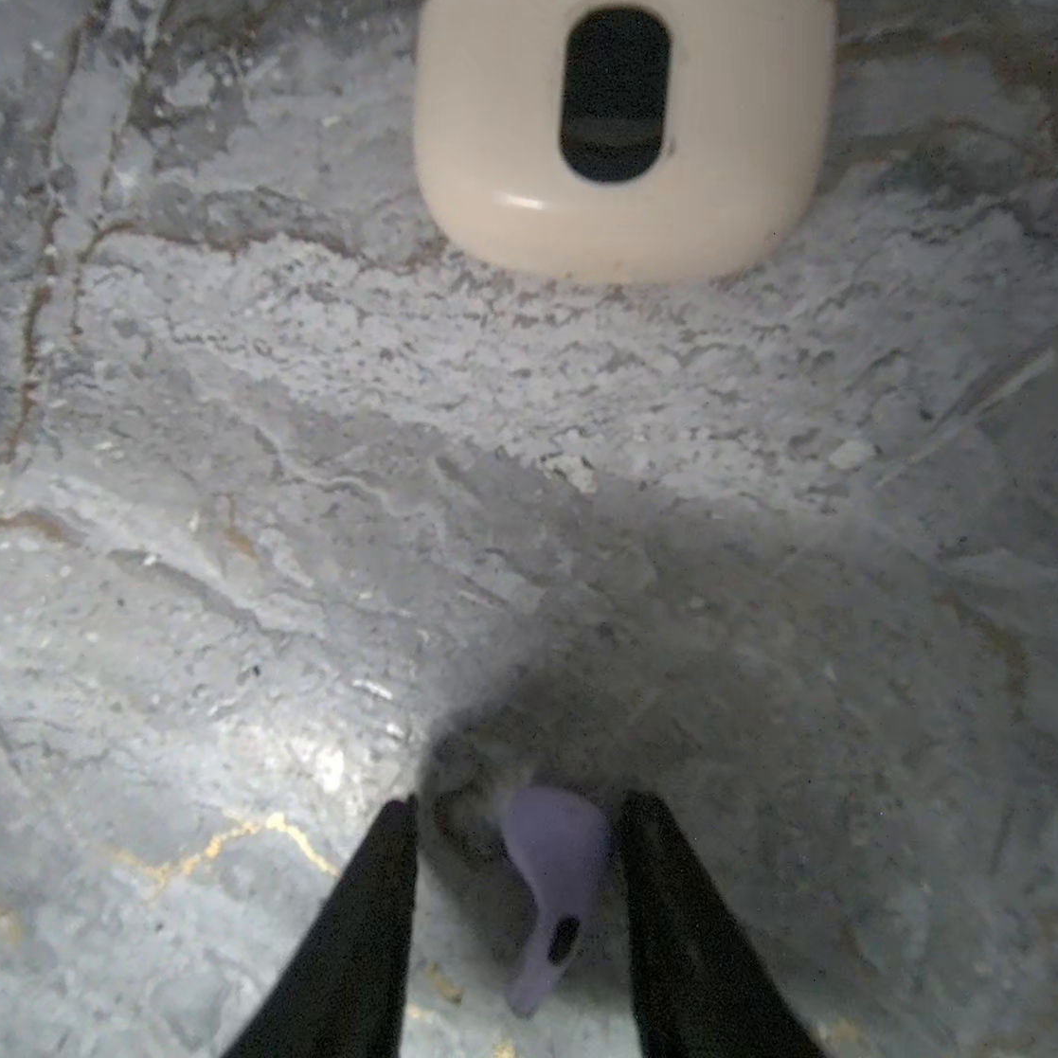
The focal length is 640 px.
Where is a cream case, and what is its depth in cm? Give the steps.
Position in the image: (621, 99)
Edges: (416, 102), (830, 102)
Span in the image = 830 − 416 = 414 px
True span ≈ 5.1 cm
Distance = focal length × true span ÷ span in the image = 640 × 5.1 ÷ 414 = 7.9 cm
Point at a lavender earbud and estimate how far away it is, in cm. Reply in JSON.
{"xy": [553, 867], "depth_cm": 9.4}
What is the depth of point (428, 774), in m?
0.10
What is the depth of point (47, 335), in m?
0.11
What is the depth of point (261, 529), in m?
0.10
